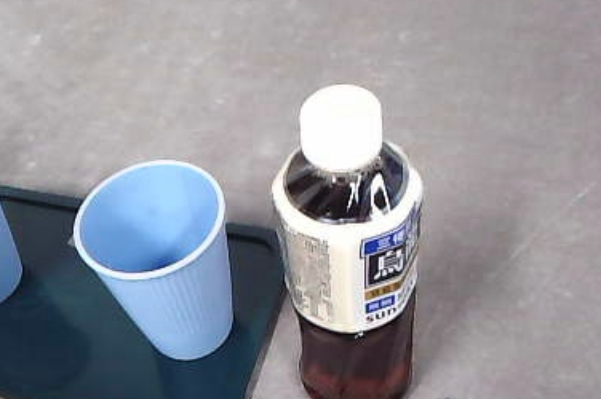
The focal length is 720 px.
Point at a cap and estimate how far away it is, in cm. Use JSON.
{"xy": [341, 114], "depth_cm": 26.8}
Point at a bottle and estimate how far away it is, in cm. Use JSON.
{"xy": [349, 189], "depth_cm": 28.2}
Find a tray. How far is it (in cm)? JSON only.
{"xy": [58, 348], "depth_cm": 47.1}
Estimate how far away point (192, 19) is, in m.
0.668
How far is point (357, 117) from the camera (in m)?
0.267
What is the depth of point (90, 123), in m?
0.605
